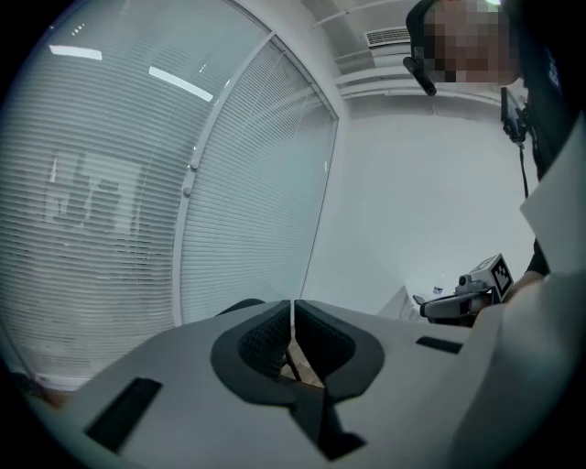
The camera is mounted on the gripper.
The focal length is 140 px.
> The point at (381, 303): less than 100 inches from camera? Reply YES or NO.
YES
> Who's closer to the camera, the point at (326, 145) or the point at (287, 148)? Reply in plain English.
The point at (287, 148) is closer.
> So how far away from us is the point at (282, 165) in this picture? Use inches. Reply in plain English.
It's roughly 33.9 inches from the lens.
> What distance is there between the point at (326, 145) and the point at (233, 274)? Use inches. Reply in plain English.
Looks like 55.5 inches.
